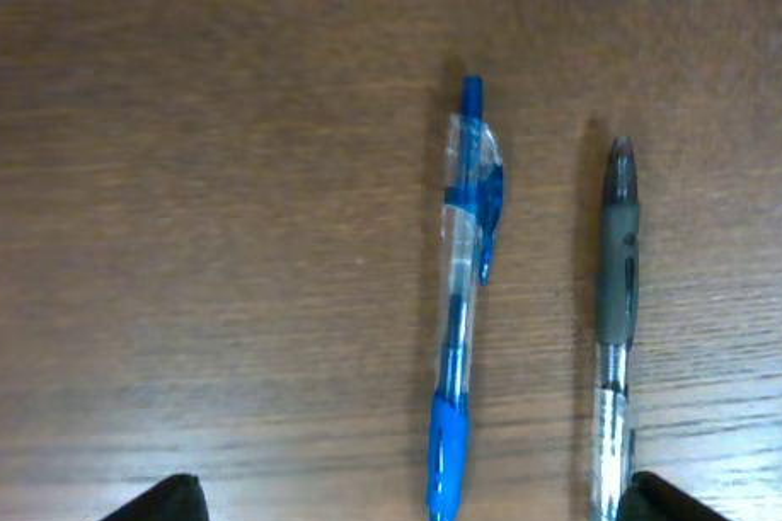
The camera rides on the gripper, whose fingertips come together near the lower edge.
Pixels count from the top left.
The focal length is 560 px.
- How far is it from the fingertips to the grey pen at pixel x=615, y=283?
- 9.0 centimeters.
- Side offset from my fingertips to the blue pen at pixel x=472, y=194?
- Right: 1.4 centimeters.
- In the camera on the hand, the blue pen at pixel x=472, y=194 is how much up or down from the gripper center line?
- Up: 3.4 centimeters.
- How far is the blue pen at pixel x=472, y=194 beyond where the jaws currently end, along the gripper axis?
- 7.8 centimeters.
